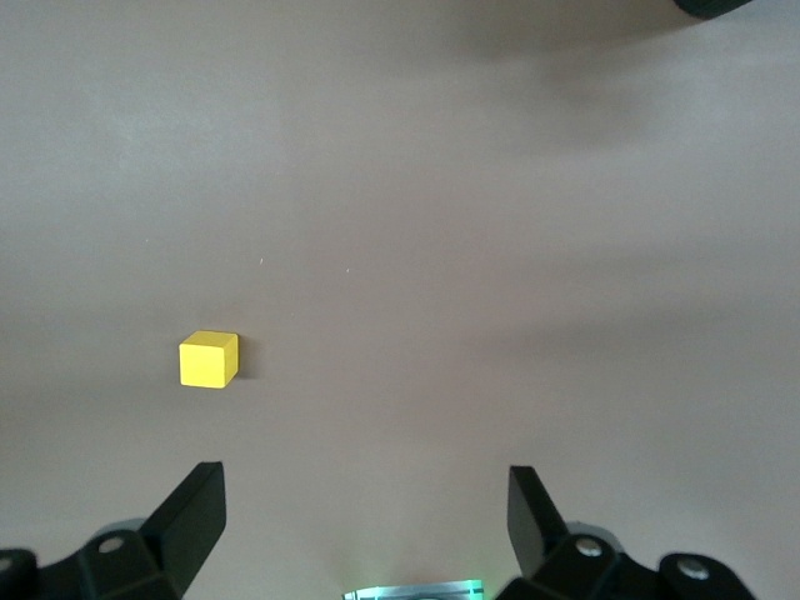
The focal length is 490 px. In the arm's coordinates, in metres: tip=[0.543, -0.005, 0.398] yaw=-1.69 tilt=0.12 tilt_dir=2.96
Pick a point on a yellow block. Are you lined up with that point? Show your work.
Yellow block: pixel (209, 353)
Where the gripper would land: (392, 274)
Error right in the image ≈ -0.199 m
Error up in the image ≈ -0.077 m
Image right, in the arm's axes = (cos(yaw), sin(yaw)) = (cos(-1.69), sin(-1.69)) = (-0.119, -0.993)
Image up, in the arm's axes = (-sin(yaw), cos(yaw)) = (0.993, -0.119)
Move = error right × image right + error up × image up = -0.199 × (-0.119, -0.993) + (-0.077) × (0.993, -0.119) = (-0.053, 0.207) m
Goal = tip + move = (0.543, -0.005) + (-0.053, 0.207) = (0.490, 0.202) m
Distance to move = √((-0.053)² + 0.207²) = 0.214 m
Lined up (within 0.02 m)? 0.214 ≥ 0.02, so no
